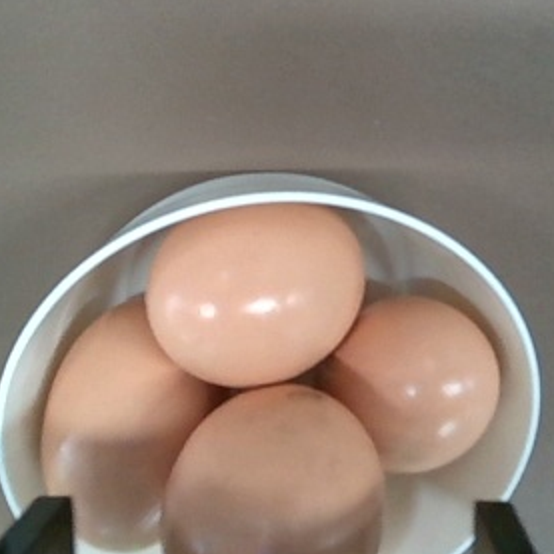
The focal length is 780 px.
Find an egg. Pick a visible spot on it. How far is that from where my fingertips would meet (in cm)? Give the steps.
Where the fingertips would meet: pixel (279, 525), depth ≈ 16.4 cm
Egg: pixel (273, 515), depth ≈ 14.6 cm
Ahead = object depth − fingertip depth = 14.6 − 16.4 = -1.8 cm
Right of the fingertips ≈ 0.0 cm
Down from the fingertips ≈ -0.8 cm
Total distance = √(ahead² + right² + down²) = √((-1.8)² + 0.0² + (-0.8)²) = 2.0 cm
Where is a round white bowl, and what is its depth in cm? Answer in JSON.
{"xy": [505, 341], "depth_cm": 18.1}
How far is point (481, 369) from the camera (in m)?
0.17
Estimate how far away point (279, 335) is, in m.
0.16
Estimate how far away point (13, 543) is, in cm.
13.1
